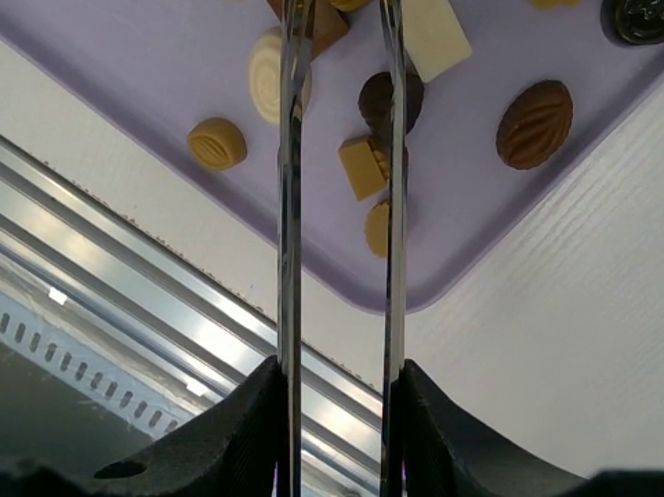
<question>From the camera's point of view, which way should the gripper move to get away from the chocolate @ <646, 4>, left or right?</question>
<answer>Left.</answer>
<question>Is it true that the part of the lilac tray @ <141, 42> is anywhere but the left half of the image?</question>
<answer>No.</answer>
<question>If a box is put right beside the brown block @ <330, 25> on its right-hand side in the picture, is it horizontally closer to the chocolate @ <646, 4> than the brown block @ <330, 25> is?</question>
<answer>Yes.</answer>
